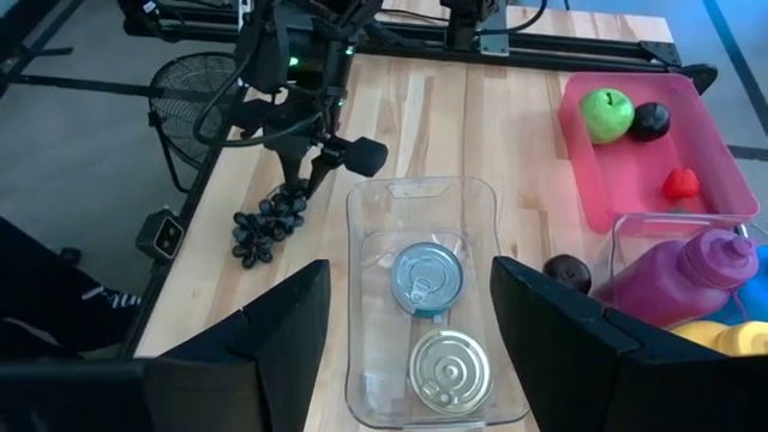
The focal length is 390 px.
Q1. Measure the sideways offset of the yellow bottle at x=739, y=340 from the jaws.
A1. 25.3 cm to the right.

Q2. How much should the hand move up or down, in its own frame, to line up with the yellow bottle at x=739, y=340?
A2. For the arm to point straight at the yellow bottle at x=739, y=340, its up/down shift in the gripper's frame is 13.2 cm down.

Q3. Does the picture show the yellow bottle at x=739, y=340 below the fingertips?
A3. Yes.

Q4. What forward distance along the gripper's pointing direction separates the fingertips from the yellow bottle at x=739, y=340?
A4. Estimated 13.9 cm.

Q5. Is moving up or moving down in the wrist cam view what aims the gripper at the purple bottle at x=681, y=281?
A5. Move the hand down.

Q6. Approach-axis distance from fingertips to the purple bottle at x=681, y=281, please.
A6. The purple bottle at x=681, y=281: 20.8 cm.

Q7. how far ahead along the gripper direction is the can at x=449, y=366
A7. The can at x=449, y=366 is 22.5 cm ahead.

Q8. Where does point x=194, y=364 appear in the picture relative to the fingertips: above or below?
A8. Point x=194, y=364 appears below the fingertips in the picture.

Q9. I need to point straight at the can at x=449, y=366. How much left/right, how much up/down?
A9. It needs 5.8 cm to the right and 23.3 cm down.

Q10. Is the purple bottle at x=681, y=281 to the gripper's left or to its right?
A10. From what I can see, right.

